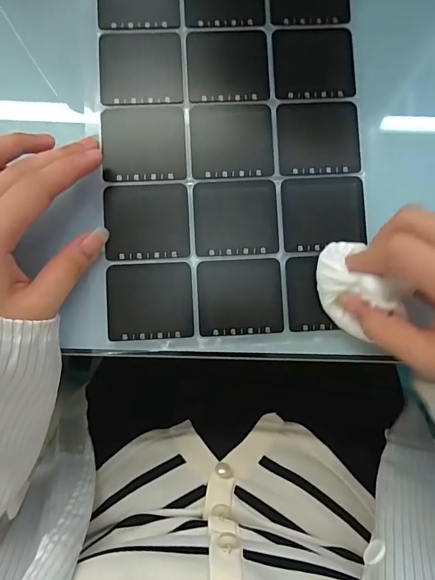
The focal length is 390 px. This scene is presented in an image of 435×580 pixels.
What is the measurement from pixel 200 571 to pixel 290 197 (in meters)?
0.240

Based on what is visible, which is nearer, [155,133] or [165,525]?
[155,133]

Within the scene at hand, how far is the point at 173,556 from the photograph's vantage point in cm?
24.2

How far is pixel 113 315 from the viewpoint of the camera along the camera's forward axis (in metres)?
0.252

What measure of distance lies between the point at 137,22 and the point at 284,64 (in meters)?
0.104

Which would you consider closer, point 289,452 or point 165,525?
point 165,525

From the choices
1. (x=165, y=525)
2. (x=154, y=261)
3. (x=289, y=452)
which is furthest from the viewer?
(x=289, y=452)

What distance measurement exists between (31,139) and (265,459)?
0.297 meters

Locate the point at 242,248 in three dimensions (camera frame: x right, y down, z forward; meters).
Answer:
(0.016, -0.028, 0.258)

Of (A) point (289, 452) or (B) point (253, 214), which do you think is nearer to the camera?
(B) point (253, 214)

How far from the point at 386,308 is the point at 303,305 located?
2.13 inches

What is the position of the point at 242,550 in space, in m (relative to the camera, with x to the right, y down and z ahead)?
(0.017, 0.172, 0.253)

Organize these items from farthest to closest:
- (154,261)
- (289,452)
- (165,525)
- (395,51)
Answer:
1. (395,51)
2. (289,452)
3. (165,525)
4. (154,261)

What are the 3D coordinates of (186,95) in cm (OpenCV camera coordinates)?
(-2.1, -13.2, 26.6)

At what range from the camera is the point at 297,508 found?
0.310 m

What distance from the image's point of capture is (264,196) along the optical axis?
261 mm

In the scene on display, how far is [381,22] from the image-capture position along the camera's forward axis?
0.500 metres

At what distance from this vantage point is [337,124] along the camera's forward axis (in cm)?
26.5

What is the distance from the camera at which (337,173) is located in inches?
10.38

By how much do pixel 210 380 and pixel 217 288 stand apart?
254mm

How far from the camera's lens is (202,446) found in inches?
13.15

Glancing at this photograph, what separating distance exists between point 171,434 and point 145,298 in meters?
0.166

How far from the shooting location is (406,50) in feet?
1.664
